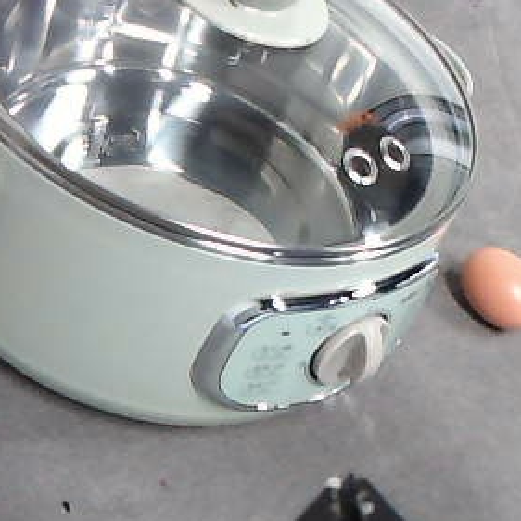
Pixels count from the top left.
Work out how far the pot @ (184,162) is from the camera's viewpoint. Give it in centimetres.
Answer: 48.5 cm
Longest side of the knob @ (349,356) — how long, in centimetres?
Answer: 3.6 cm
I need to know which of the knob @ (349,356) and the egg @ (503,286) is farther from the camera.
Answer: The egg
